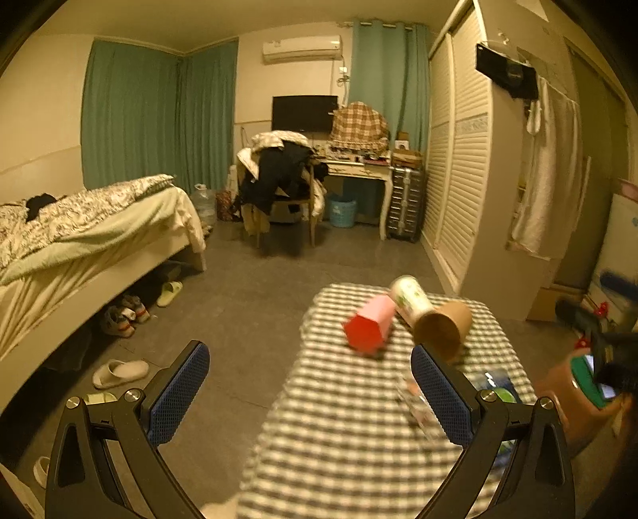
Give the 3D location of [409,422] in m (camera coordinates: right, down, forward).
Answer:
(0.123, 0.183, 0.244)

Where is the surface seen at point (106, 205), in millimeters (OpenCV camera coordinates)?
(-920, -307, 798)

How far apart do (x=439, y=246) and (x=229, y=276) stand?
162.3cm

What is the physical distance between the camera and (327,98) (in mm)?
2126

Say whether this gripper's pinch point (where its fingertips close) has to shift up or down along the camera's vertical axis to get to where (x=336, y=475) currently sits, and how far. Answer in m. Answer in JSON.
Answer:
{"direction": "down", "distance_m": 0.174}

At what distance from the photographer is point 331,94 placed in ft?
6.996

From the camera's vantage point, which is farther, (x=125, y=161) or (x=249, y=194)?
(x=125, y=161)

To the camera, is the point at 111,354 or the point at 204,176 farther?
the point at 204,176

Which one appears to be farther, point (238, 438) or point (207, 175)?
point (207, 175)

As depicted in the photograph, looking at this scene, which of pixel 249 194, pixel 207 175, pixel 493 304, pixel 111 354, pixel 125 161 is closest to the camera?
pixel 111 354

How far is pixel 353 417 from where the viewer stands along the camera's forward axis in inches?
10.13

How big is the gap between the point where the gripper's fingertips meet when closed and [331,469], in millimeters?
183

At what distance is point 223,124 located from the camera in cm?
259.1

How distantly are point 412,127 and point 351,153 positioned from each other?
0.763m

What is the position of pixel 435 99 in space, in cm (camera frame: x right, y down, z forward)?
(122.5, -169.5, 171.4)

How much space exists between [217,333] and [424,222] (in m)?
2.127

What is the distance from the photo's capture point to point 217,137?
2686 millimetres

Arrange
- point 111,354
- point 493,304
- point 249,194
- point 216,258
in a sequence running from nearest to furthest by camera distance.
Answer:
point 111,354
point 493,304
point 249,194
point 216,258

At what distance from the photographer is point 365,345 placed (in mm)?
352

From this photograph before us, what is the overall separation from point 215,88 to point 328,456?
11.835 feet

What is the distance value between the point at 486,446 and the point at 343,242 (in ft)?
7.182

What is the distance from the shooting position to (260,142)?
4.704ft

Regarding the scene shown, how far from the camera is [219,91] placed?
2.379 metres

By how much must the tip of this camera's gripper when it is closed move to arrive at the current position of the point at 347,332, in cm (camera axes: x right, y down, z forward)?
(5.7, 5.4, 23.2)

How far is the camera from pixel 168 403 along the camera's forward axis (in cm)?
6.7

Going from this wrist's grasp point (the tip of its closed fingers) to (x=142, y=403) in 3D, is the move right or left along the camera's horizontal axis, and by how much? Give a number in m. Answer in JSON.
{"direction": "left", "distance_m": 0.055}

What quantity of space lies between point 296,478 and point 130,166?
3.210 meters
